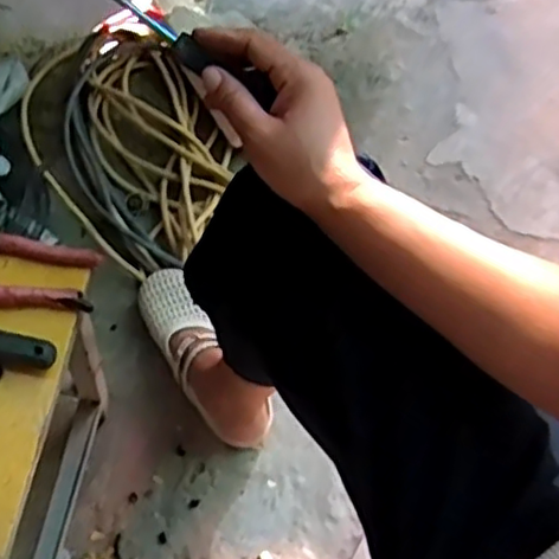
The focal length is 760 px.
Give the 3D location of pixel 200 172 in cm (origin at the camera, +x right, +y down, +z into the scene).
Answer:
(-11.0, -14.9, 106.8)

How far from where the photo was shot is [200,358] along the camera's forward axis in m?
0.906

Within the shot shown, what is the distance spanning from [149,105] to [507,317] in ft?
2.442

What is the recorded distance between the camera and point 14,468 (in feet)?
1.659

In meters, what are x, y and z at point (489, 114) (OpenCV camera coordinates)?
(0.313, -0.246, 1.189)

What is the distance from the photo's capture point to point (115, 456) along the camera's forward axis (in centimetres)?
93.3

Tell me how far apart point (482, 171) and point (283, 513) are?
577 mm

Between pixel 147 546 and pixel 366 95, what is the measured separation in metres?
0.723

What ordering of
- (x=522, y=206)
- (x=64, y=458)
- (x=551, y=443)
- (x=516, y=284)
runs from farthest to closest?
(x=522, y=206)
(x=64, y=458)
(x=551, y=443)
(x=516, y=284)

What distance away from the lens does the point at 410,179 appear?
110.6cm

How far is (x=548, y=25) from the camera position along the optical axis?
1.282 metres

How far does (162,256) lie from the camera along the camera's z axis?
101.9 cm

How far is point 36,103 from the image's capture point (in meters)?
1.113

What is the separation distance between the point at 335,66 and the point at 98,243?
1.567 ft

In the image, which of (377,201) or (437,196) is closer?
(377,201)

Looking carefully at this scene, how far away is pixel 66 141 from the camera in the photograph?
1058mm

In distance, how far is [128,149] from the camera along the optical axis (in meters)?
1.092

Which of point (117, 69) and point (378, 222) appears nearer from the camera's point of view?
point (378, 222)

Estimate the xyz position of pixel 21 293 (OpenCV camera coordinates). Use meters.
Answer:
(-0.185, 0.010, 0.538)

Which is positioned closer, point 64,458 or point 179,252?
point 64,458

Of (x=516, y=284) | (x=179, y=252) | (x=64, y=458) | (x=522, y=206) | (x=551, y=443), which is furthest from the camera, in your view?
(x=522, y=206)

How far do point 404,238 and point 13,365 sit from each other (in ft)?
0.919

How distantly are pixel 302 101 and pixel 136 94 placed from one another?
66.3 centimetres
